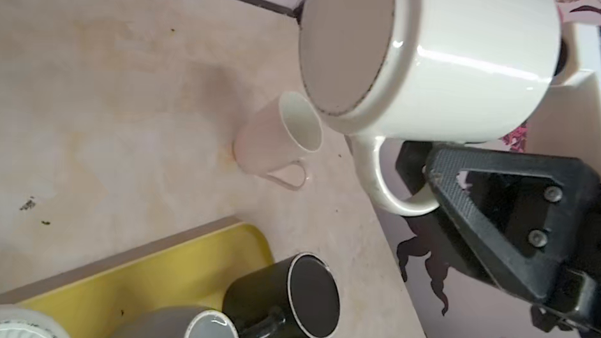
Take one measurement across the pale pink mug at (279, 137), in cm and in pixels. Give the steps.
Physical size ≈ 11.2 cm
Endpoints: (264, 178), (296, 92)
Size in the image = √((296 − 264)² + (178 − 92)²) = 92 px
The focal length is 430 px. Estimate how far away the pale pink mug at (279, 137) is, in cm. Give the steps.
Distance from the camera = focal length × physical size / size in the image = 430 × 11.2 / 92 = 52.3 cm
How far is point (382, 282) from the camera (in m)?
0.711
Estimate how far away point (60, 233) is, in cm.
36.6
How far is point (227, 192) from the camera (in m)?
0.533
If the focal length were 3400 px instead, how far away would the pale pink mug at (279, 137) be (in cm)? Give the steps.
Distance from the camera = focal length × physical size / size in the image = 3400 × 11.2 / 92 = 413.9 cm
